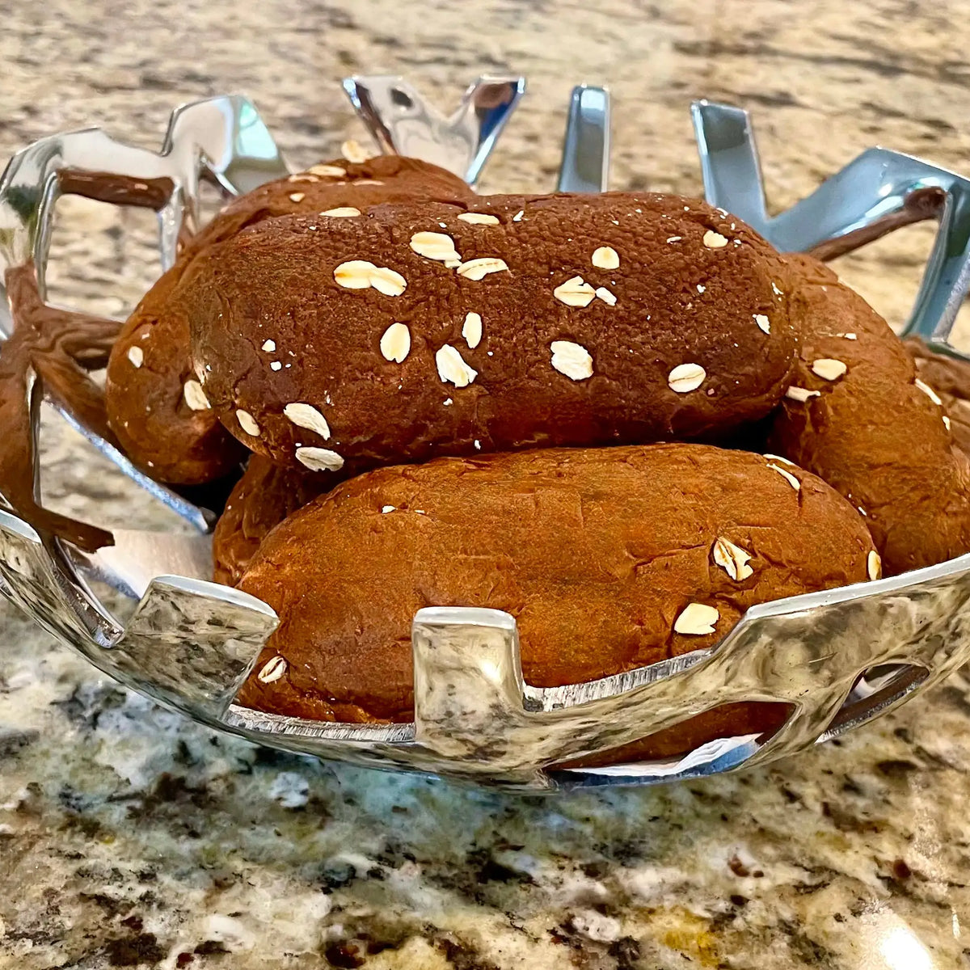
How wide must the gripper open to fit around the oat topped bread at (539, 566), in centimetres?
5.7 centimetres
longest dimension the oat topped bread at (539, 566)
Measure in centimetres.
15.0 centimetres
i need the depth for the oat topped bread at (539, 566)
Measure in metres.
0.409 metres
